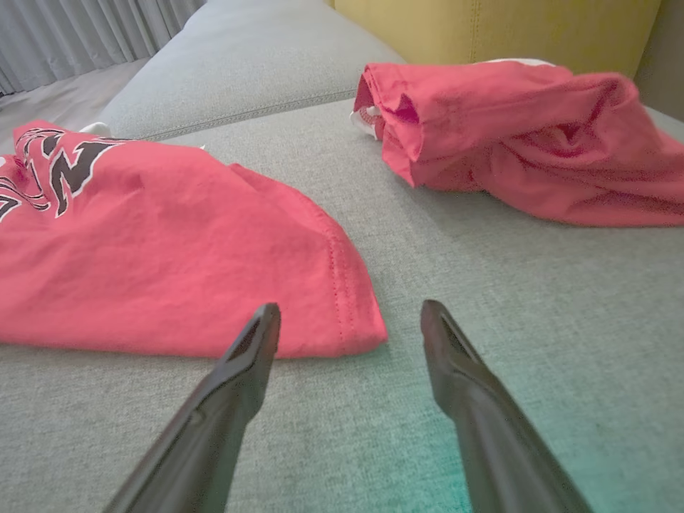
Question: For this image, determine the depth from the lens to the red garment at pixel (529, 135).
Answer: 15.4 centimetres

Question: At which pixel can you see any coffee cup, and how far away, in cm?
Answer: I don't see any coffee cup in this image.

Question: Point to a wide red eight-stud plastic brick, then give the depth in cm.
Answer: I can't find the wide red eight-stud plastic brick in this picture.

